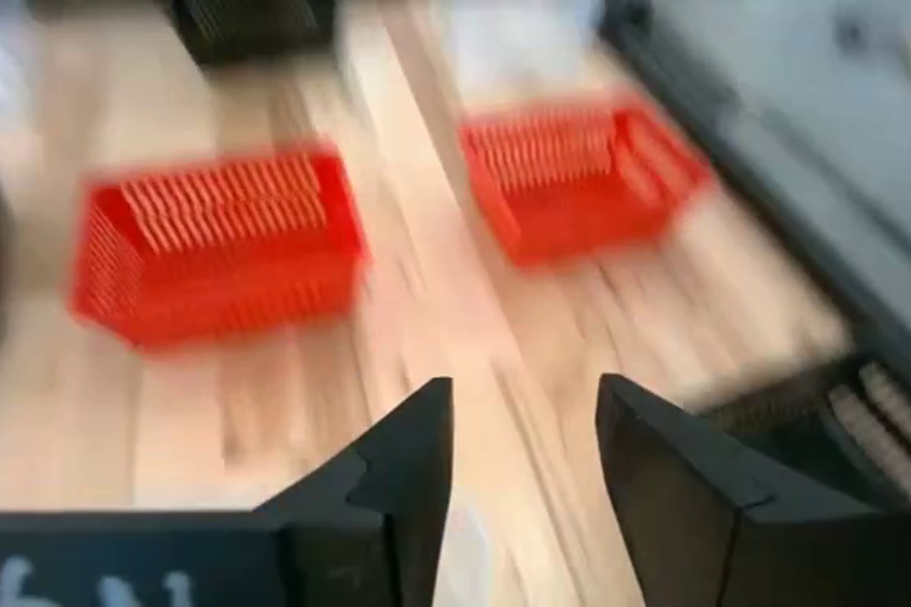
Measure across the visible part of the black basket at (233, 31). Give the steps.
True size ~ 14.0 cm
Edge pixels: (179, 33), (334, 33)
Size in pixels = 334 - 179 = 155 px
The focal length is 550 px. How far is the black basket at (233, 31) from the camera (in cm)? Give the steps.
Depth = focal length * true size / size in pixels = 550 * 14.0 / 155 = 49.7 cm
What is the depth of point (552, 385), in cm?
33.0
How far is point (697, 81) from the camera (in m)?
0.54
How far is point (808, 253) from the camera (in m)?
0.40
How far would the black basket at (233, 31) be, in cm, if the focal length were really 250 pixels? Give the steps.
Depth = focal length * true size / size in pixels = 250 * 14.0 / 155 = 22.6 cm
